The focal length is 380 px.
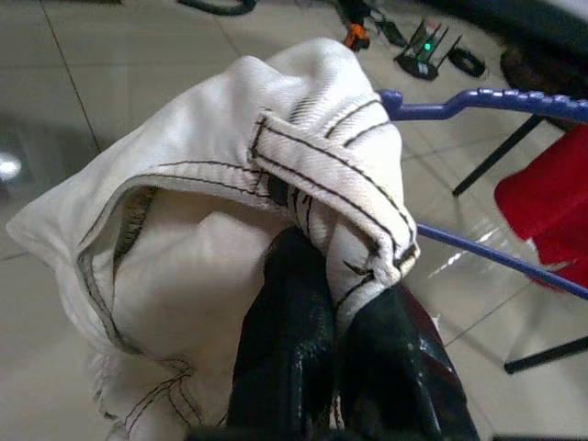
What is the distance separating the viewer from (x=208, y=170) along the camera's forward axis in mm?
89

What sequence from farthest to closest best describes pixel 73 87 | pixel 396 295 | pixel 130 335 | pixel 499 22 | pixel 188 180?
pixel 73 87, pixel 499 22, pixel 130 335, pixel 188 180, pixel 396 295

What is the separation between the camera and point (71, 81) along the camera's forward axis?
3.315 feet

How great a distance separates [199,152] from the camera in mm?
94

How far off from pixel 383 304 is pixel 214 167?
2.00 inches

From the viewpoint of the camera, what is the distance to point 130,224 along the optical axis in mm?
118

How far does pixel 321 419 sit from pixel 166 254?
0.073 meters

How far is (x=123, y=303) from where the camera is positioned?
0.403 ft

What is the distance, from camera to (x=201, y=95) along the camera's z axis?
0.343 ft

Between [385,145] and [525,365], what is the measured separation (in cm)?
112.4

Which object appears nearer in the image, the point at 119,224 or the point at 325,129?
the point at 325,129

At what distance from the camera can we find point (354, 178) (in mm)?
63

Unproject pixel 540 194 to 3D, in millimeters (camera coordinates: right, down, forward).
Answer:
(202, -24, 309)

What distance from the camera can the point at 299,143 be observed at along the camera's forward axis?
0.228ft

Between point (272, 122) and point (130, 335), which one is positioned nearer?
point (272, 122)

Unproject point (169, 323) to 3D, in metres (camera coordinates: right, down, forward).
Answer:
(-0.040, 0.032, 0.119)

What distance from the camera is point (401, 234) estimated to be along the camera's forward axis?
6.2cm

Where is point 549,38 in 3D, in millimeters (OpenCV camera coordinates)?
(143, -105, 211)

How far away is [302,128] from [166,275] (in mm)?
67

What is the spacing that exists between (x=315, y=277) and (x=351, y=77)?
1.99 inches

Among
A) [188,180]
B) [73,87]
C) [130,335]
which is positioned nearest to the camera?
[188,180]

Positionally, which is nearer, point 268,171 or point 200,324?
point 268,171

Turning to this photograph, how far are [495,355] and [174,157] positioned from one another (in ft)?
3.714
